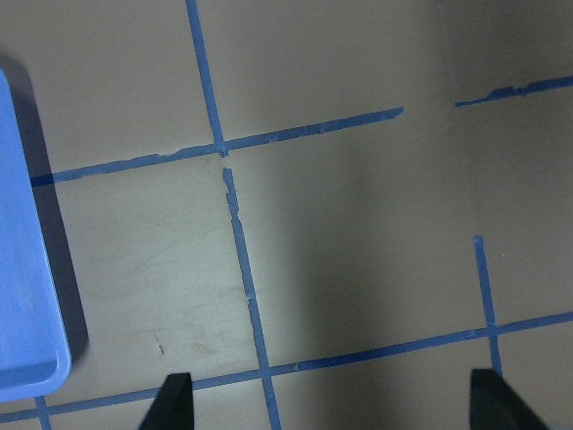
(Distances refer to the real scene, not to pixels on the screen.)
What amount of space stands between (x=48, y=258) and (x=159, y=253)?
0.358ft

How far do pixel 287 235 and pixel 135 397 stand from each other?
0.746 feet

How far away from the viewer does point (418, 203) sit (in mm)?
453

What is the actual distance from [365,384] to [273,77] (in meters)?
0.32

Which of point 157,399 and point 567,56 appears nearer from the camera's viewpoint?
point 157,399

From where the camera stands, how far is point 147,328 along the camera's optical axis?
465 millimetres

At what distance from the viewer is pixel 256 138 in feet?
1.46

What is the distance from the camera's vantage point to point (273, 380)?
18.53 inches

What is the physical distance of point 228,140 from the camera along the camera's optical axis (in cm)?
44.6

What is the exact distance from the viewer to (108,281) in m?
0.46

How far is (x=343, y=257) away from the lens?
18.03 inches

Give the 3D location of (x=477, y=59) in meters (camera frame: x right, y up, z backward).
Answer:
(0.185, 0.151, -0.439)

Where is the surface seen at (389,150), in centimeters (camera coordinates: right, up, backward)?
(10.1, 6.3, -44.7)

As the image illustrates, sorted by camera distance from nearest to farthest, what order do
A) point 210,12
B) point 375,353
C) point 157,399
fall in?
point 157,399 < point 210,12 < point 375,353

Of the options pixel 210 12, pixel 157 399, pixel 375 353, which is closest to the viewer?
pixel 157 399

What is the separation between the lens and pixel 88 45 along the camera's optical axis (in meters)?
0.44

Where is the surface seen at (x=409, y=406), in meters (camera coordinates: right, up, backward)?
(0.130, -0.202, -0.480)

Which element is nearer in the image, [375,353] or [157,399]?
[157,399]

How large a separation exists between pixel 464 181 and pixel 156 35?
331 millimetres

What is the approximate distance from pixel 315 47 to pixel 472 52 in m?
0.15

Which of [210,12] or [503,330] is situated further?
[503,330]

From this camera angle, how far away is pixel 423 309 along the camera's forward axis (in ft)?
1.53

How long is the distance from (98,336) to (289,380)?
0.20 m
